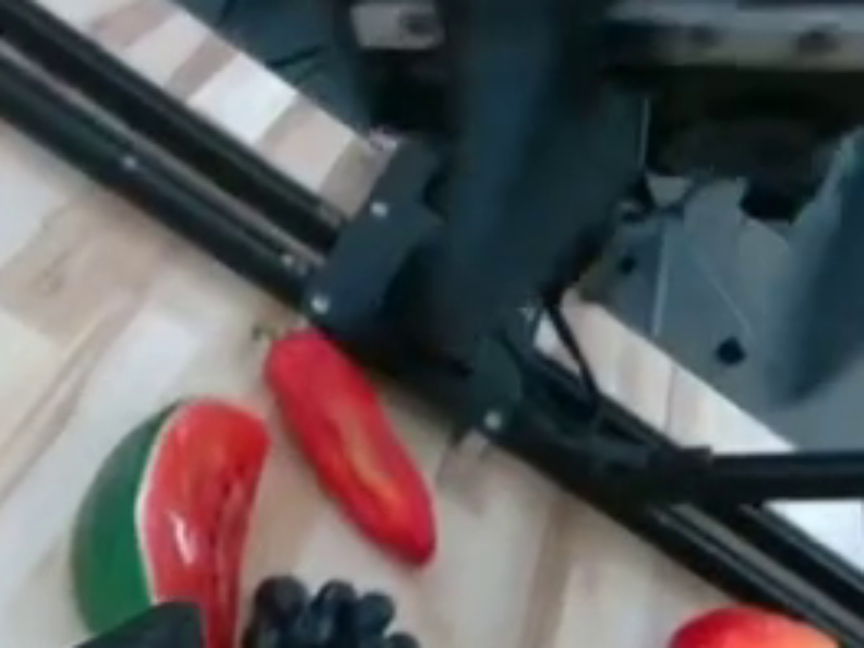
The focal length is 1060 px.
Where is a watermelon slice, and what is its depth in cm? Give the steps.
Pixel: (171, 495)
Edge pixels: (73, 535), (241, 562)
Apparent size = sqrt((241 - 73)^2 + (562 - 535)^2) = 170 px
True size ≈ 6.5 cm
Depth = focal length * true size / apparent size = 1060 * 6.5 / 170 = 40.5 cm
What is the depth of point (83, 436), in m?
0.435
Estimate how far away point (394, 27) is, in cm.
21.7
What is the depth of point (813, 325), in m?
0.143
